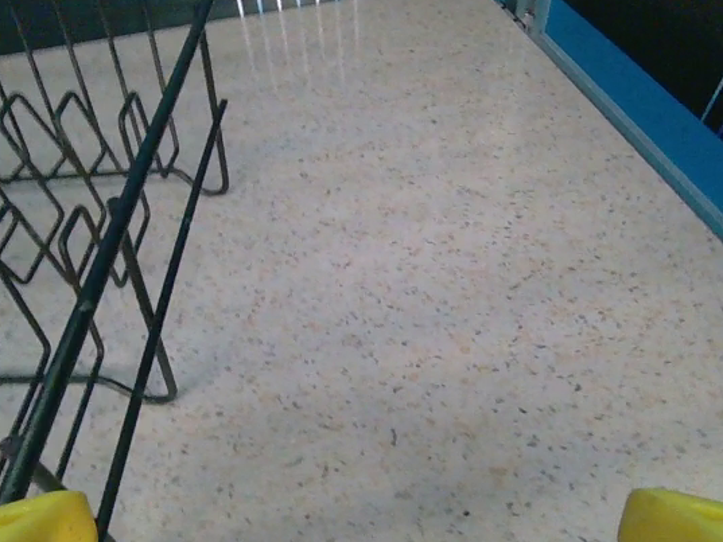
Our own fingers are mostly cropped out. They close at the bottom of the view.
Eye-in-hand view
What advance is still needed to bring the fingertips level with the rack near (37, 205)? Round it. Something like 11 in.
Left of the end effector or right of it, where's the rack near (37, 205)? I'd say left.
